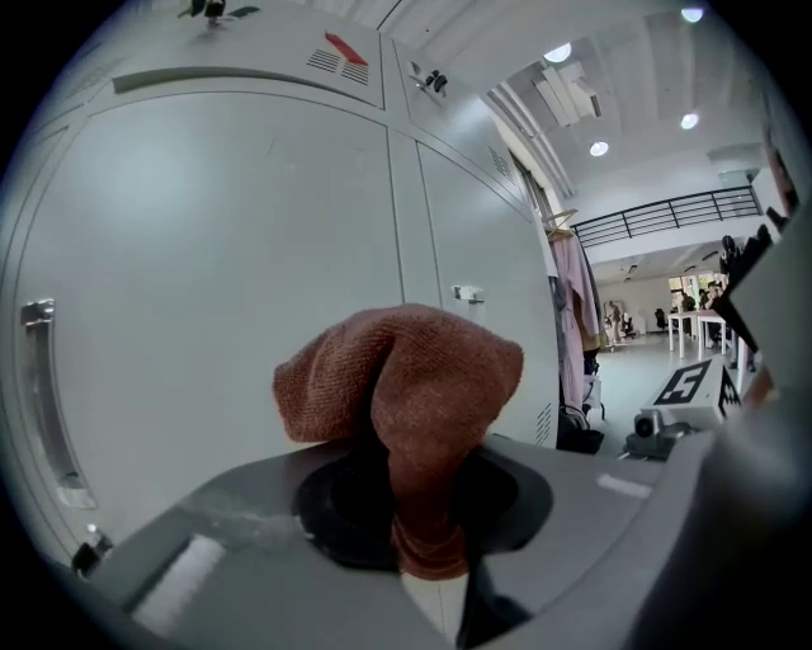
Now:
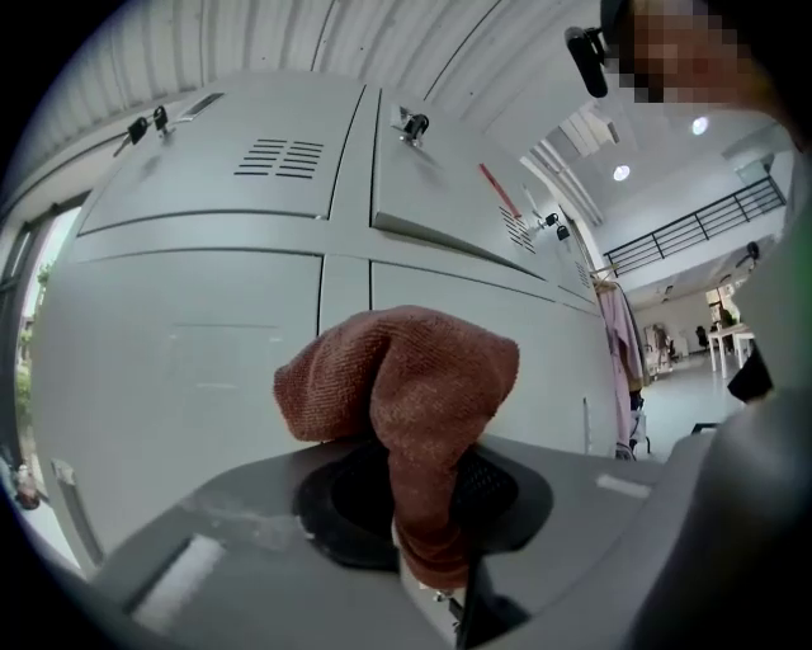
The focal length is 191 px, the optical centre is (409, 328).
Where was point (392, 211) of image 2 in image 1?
out of view
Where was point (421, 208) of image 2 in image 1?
out of view
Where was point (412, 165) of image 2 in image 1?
out of view
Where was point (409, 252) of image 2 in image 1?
out of view
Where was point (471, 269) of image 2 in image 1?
out of view
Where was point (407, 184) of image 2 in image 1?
out of view
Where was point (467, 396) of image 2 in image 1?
on the gripper
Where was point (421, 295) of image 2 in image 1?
out of view
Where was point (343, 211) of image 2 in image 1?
out of view
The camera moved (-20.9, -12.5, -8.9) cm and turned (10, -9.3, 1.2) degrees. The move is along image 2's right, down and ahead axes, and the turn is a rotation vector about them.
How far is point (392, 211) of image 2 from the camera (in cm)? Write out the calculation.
Match in image 1: out of view, so can't triangulate
Depth ≈ 14.0 cm
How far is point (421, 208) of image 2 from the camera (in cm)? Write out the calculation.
Match in image 1: out of view, so can't triangulate
Depth ≈ 15.6 cm
